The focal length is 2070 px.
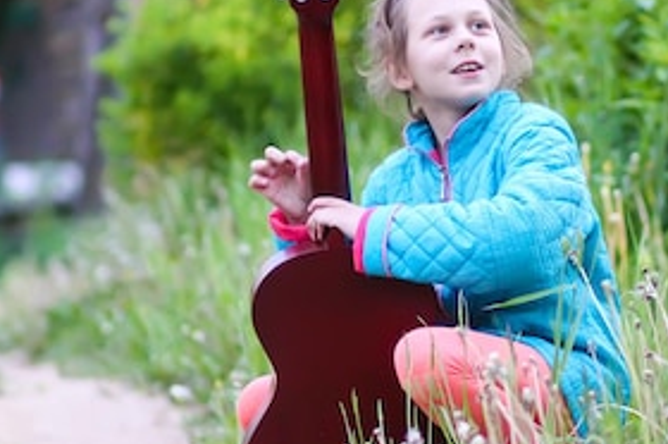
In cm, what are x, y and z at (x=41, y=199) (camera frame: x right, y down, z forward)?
(-223, -18, 1608)

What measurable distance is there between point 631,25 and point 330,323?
111 inches

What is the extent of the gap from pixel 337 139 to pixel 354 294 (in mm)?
289

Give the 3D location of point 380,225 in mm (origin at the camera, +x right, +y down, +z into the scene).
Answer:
(80, 6, 3574)

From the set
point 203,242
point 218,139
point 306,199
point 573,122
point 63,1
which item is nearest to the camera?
point 306,199

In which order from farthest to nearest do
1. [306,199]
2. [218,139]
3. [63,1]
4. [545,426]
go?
[63,1], [218,139], [306,199], [545,426]

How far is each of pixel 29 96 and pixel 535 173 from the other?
16032 mm

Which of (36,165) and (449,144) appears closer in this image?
(449,144)

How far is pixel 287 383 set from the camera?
3.75 meters

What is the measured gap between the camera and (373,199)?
3.94 meters

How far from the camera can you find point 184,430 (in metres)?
5.68

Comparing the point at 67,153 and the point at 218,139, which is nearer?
the point at 218,139

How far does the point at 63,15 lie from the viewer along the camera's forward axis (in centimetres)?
1680

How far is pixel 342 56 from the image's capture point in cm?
843

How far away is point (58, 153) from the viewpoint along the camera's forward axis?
59.0ft

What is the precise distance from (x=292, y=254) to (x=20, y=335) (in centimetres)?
456

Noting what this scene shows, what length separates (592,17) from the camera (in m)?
6.27

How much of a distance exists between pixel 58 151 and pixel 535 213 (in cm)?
1470

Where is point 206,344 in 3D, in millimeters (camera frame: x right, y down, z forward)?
(-375, 361, 6173)

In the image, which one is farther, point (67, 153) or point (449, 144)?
point (67, 153)

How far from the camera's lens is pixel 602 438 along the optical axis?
3.18 meters

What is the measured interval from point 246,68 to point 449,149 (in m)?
5.25

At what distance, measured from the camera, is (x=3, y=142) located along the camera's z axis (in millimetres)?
20642
